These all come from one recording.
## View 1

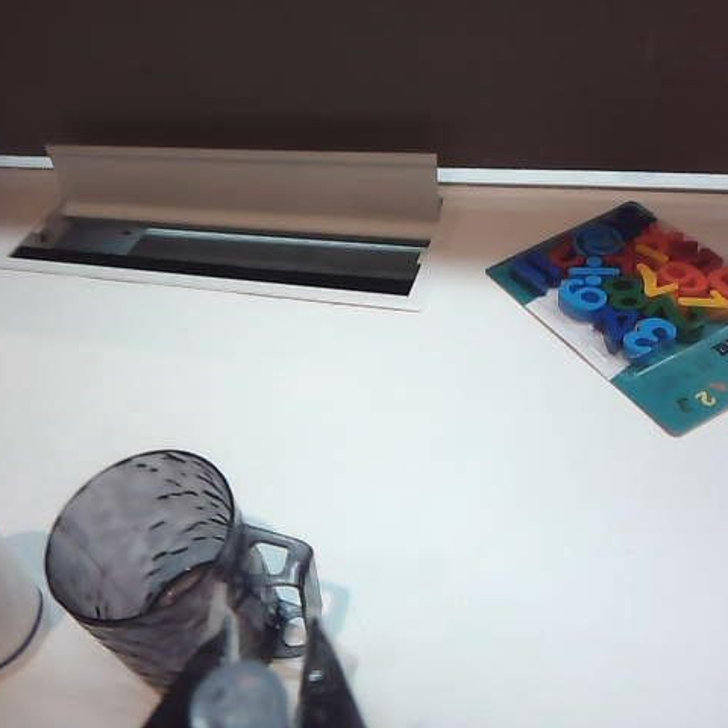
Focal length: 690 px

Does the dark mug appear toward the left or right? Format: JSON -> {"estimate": "left"}
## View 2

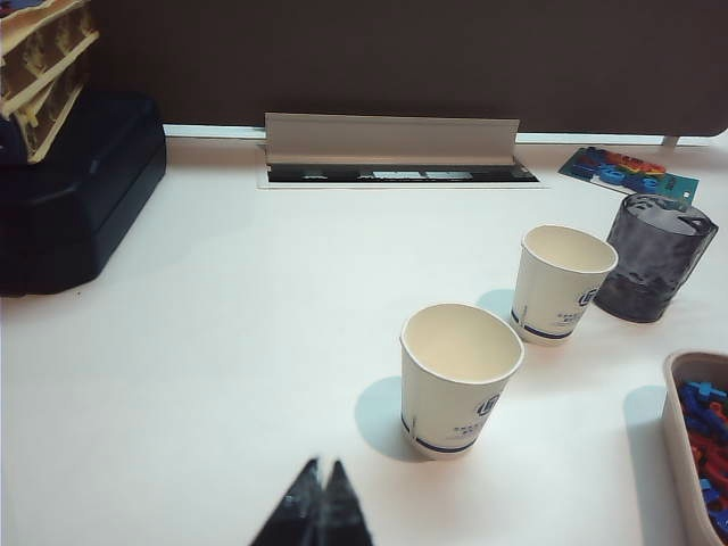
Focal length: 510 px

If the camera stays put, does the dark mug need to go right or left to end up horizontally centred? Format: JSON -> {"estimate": "left"}
